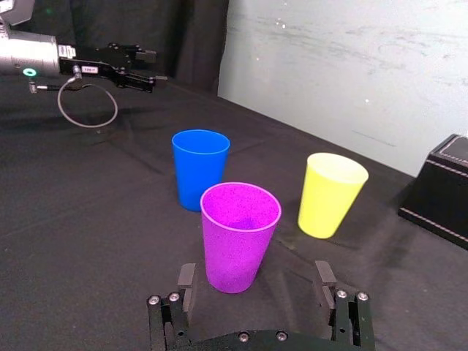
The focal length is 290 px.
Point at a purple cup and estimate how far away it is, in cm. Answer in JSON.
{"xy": [241, 213], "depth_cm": 26.6}
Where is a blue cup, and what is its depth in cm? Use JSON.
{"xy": [207, 146], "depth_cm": 35.2}
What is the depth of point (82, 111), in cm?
56.2
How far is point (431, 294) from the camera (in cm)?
27.8
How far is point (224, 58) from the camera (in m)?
1.074
